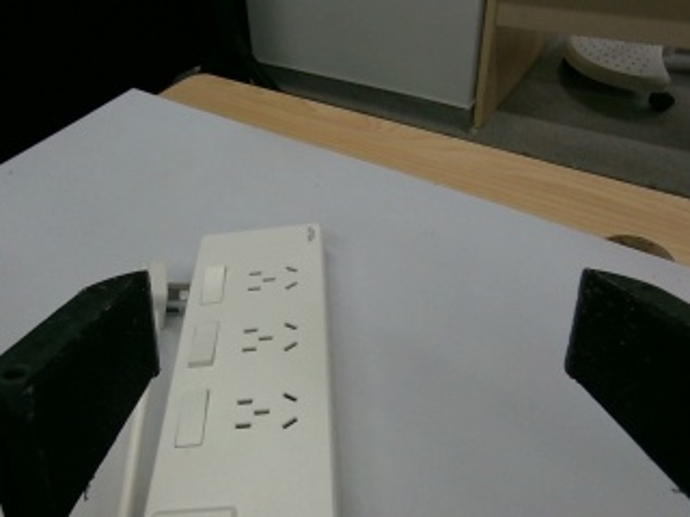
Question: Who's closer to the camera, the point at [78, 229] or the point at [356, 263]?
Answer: The point at [356, 263].

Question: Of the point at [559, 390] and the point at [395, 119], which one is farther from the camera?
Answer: The point at [395, 119].

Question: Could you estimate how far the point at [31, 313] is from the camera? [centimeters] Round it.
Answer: 32 cm.

